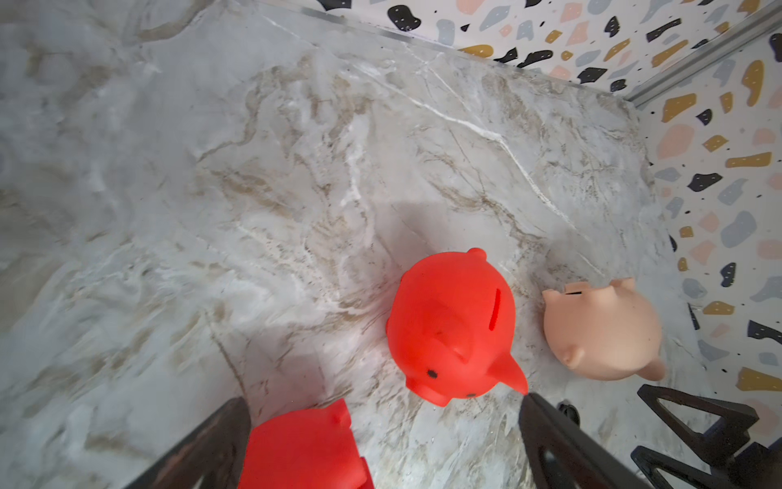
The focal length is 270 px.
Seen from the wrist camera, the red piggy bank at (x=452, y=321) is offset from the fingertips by 46 mm to the right.
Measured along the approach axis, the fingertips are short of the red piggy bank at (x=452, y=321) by 89 mm.
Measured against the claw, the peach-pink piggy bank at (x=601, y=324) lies right.
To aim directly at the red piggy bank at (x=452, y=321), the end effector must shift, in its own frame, down.
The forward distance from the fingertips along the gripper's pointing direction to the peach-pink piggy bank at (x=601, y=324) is 160 mm.
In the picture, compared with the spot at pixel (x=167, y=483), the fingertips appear higher.
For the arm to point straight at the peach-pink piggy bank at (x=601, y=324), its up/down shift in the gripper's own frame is 101 mm down.
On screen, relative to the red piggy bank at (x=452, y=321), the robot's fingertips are lower.
